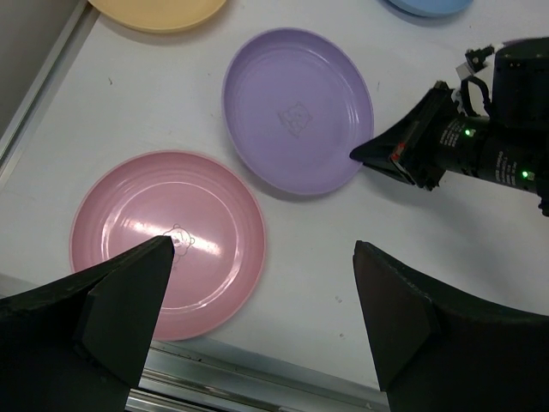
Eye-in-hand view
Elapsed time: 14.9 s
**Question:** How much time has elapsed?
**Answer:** The elapsed time is 14.9 s.

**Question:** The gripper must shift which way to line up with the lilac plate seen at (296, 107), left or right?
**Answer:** right

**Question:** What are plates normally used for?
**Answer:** Serving food

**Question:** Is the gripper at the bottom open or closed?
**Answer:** It is open

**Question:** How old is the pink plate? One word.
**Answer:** Unknown

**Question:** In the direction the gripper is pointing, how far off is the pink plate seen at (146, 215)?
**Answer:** 5.7in

